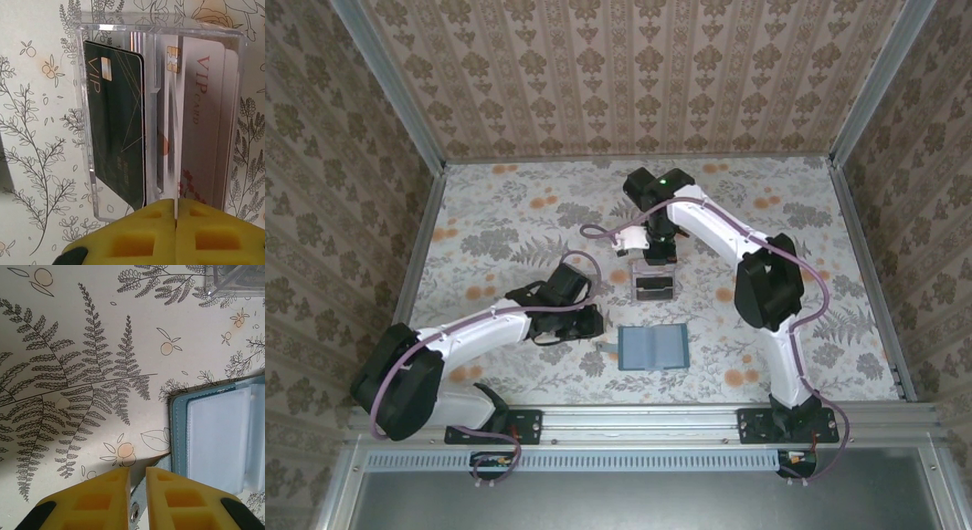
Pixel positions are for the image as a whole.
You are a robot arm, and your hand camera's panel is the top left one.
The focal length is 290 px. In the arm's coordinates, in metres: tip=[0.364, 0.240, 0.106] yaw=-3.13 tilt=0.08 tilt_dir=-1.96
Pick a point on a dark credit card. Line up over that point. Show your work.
Dark credit card: pixel (115, 127)
Spot straight below the gripper: (170, 150)
Offset right in the picture ≈ -0.027 m
Offset up in the picture ≈ 0.003 m
Picture right, in the arm's axes = (cos(yaw), sin(yaw)) = (cos(-3.13), sin(-3.13)) = (-1.000, -0.012)
Picture up, in the arm's axes = (-sin(yaw), cos(yaw)) = (0.012, -1.000)
Move = offset right × picture right + offset up × picture up = -0.027 × (-1.000, -0.012) + 0.003 × (0.012, -1.000) = (0.027, -0.003) m
Goal = tip + move = (0.364, 0.240) + (0.027, -0.003) = (0.391, 0.237) m
Distance to move = √(0.027² + (-0.003)²) = 0.027 m
Lined up to begin with (within 0.02 m)? 0.027 ≥ 0.02, so no
